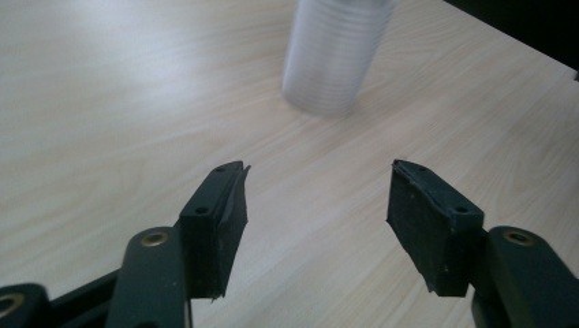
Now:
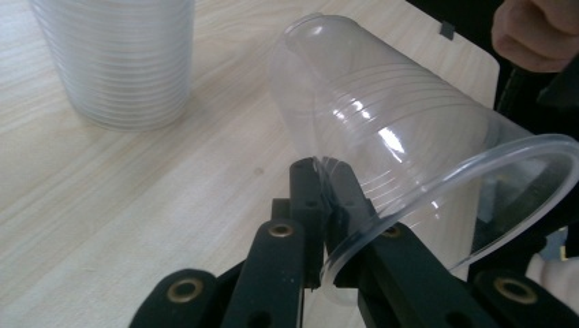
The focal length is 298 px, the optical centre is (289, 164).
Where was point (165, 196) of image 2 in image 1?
[340, 159]
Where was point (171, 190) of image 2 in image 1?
[343, 156]
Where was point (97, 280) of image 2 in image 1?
[301, 196]
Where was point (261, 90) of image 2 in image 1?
[404, 104]
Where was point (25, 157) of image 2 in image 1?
[260, 120]
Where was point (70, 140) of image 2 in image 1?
[282, 115]
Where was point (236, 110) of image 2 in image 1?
[386, 115]
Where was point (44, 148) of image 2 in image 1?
[269, 117]
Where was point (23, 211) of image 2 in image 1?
[261, 148]
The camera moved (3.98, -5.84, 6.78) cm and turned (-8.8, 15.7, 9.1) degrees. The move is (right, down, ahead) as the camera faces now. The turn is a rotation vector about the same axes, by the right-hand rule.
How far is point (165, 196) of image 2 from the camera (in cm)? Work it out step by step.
In image 1: (340, 159)
Lens distortion: small
Without the rotation = (340, 159) rotated by (8.8, -15.7, -9.1) degrees = (253, 111)
Disparity in x = 253 - 165 = 88 px
Pixels from centre = 253 - 289 = -36 px
Depth = (focal length * move right - pixels from centre * move ahead) / disparity = (298 * 3.98 - (-36) * 6.78) / 88 = (1186.04 - (-244.08)) / 88 = 1430.12 / 88 = 16.3 cm
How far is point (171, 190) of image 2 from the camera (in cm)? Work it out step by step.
In image 1: (343, 156)
Lens distortion: small
Without the rotation = (343, 156) rotated by (8.8, -15.7, -9.1) degrees = (255, 108)
Disparity in x = 255 - 171 = 84 px
Pixels from centre = 255 - 289 = -34 px
Depth = (focal length * move right - pixels from centre * move ahead) / disparity = (298 * 3.98 - (-34) * 6.78) / 84 = (1186.04 - (-230.52)) / 84 = 1416.56 / 84 = 16.9 cm
